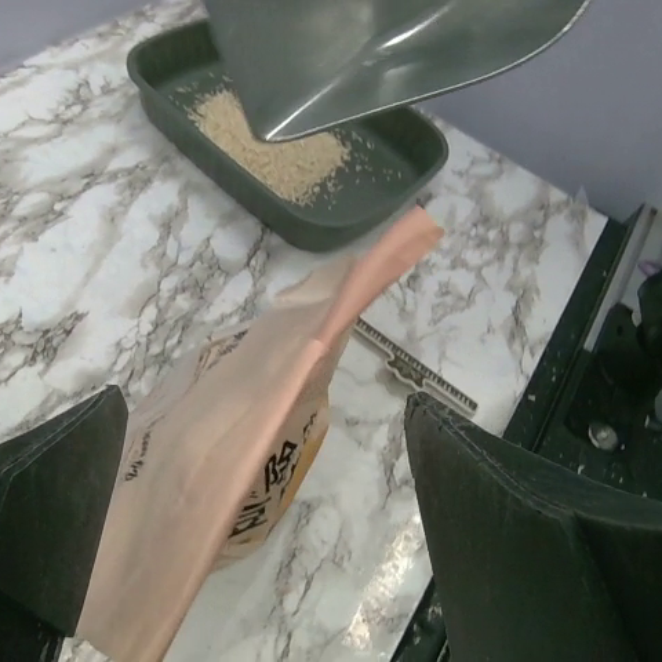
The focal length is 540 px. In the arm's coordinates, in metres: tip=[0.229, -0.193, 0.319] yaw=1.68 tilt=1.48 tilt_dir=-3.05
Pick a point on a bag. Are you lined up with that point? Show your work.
Bag: pixel (225, 435)
Spot straight below the gripper: (253, 437)
Gap right in the picture ~ -0.007 m
Gap up in the picture ~ 0.006 m
Picture right, in the arm's axes = (cos(yaw), sin(yaw)) = (cos(1.68), sin(1.68)) = (-0.109, 0.994)
Picture up, in the arm's axes = (-sin(yaw), cos(yaw)) = (-0.994, -0.109)
Move = gap right * picture right + gap up * picture up = -0.007 * (-0.109, 0.994) + 0.006 * (-0.994, -0.109) = (-0.005, -0.008) m
Goal = tip + move = (0.229, -0.193) + (-0.005, -0.008) = (0.224, -0.201) m
Distance to move = sqrt((-0.005)**2 + (-0.008)**2) = 0.009 m
Lined up (within 0.02 m)? 0.009 < 0.02, so yes
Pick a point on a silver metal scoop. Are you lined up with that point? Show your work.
Silver metal scoop: pixel (312, 65)
Spot straight below the gripper: (253, 437)
Gap right in the picture ~ 0.008 m
Gap up in the picture ~ 0.097 m
Picture right, in the arm's axes = (cos(yaw), sin(yaw)) = (cos(1.68), sin(1.68)) = (-0.109, 0.994)
Picture up, in the arm's axes = (-sin(yaw), cos(yaw)) = (-0.994, -0.109)
Move = gap right * picture right + gap up * picture up = 0.008 * (-0.109, 0.994) + 0.097 * (-0.994, -0.109) = (-0.097, -0.003) m
Goal = tip + move = (0.229, -0.193) + (-0.097, -0.003) = (0.132, -0.196) m
Distance to move = sqrt((-0.097)**2 + (-0.003)**2) = 0.097 m
Lined up (within 0.02 m)? 0.097 >= 0.02, so no
